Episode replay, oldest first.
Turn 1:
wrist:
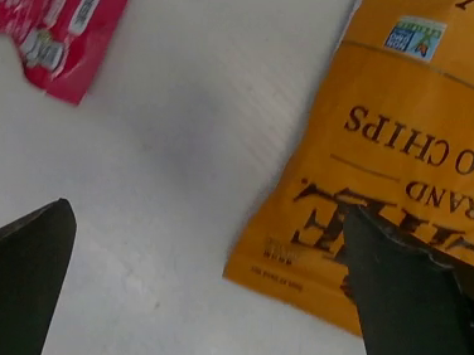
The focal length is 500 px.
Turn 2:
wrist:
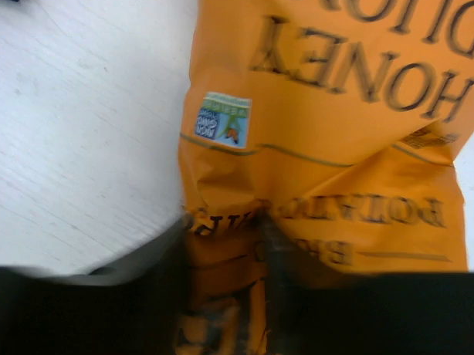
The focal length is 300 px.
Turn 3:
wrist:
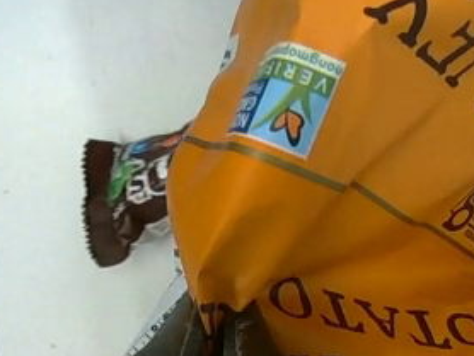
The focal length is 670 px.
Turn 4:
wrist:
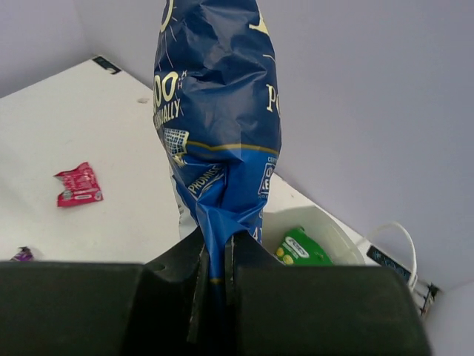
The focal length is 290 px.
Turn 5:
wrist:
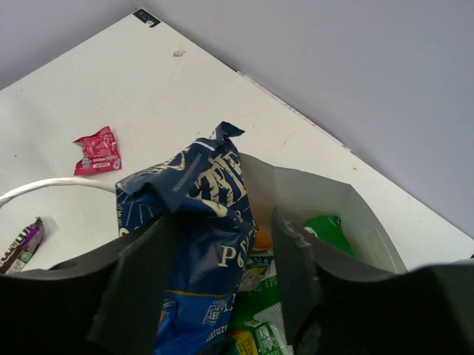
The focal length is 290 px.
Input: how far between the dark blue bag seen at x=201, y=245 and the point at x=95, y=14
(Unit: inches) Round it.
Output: 37 inches
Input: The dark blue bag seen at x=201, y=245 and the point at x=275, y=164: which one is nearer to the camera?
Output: the dark blue bag seen at x=201, y=245
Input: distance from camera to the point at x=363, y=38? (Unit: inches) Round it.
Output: 15 inches
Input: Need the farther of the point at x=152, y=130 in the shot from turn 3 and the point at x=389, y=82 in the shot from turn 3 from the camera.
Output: the point at x=152, y=130 in the shot from turn 3
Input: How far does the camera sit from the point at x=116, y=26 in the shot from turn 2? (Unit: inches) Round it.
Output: 6 inches
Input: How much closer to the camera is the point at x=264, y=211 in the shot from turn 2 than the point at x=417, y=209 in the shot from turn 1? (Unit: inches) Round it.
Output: 4 inches
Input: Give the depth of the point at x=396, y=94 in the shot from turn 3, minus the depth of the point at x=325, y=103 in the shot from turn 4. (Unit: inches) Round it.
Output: -16 inches
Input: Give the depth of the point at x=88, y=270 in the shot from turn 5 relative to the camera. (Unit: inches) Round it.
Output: 3 inches
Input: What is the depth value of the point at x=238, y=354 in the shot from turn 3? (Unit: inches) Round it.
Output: 4 inches
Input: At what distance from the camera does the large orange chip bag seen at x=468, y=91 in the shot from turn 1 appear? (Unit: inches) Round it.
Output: 9 inches
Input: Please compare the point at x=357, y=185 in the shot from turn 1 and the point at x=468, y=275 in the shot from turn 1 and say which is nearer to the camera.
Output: the point at x=468, y=275 in the shot from turn 1
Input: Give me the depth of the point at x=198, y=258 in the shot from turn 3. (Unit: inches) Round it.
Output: 5 inches
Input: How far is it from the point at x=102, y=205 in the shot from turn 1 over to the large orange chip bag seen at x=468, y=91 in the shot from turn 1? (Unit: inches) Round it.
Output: 8 inches
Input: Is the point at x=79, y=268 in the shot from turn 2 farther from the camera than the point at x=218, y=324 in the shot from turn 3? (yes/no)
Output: yes
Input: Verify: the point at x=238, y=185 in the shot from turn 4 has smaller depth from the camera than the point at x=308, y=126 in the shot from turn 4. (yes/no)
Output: yes
